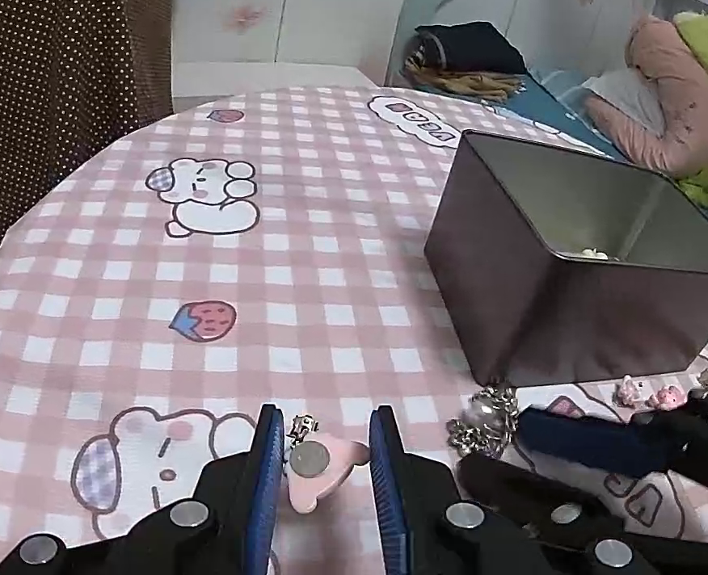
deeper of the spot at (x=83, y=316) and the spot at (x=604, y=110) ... spot at (x=604, y=110)
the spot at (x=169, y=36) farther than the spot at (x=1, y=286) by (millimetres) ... 748
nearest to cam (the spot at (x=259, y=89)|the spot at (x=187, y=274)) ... spot at (x=187, y=274)
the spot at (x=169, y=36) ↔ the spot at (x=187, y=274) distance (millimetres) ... 956
